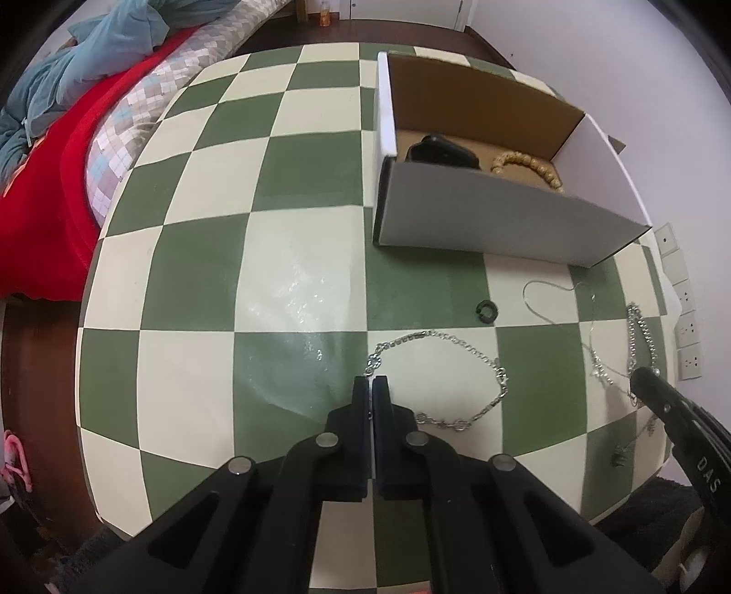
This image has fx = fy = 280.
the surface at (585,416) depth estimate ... 14.2 centimeters.
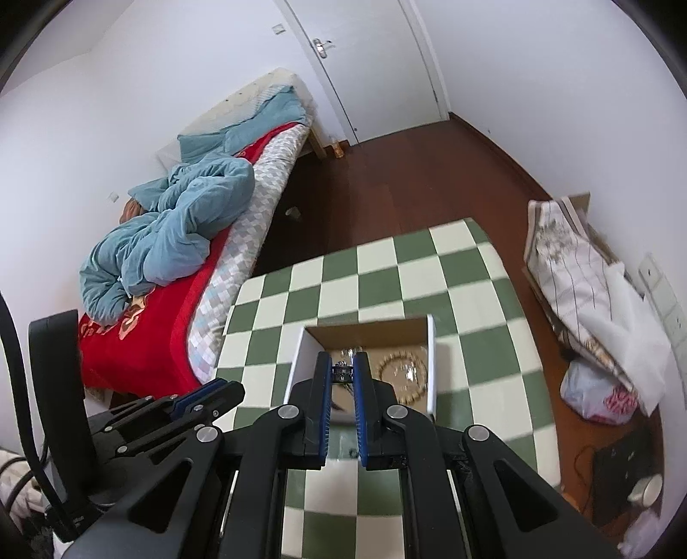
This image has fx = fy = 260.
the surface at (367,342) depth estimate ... 38.1 centimeters.
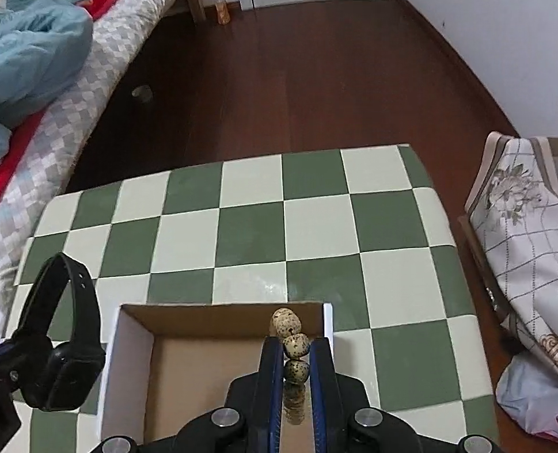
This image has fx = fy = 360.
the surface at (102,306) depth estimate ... 36.5 centimeters.
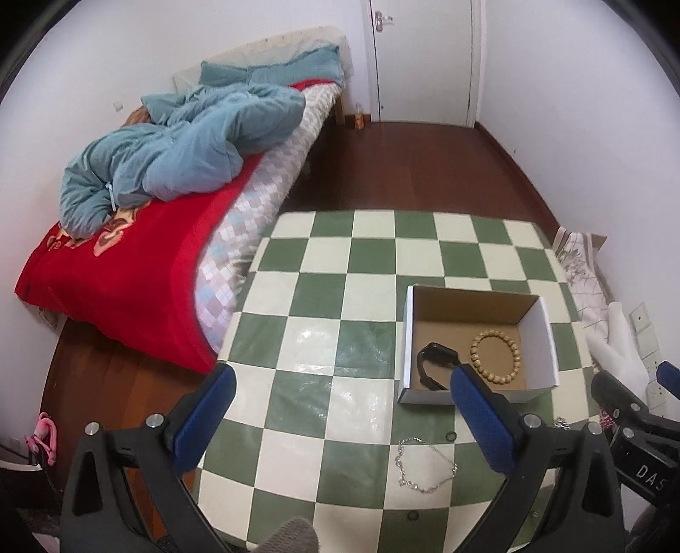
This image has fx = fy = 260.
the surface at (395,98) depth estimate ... 175.1 centimeters.
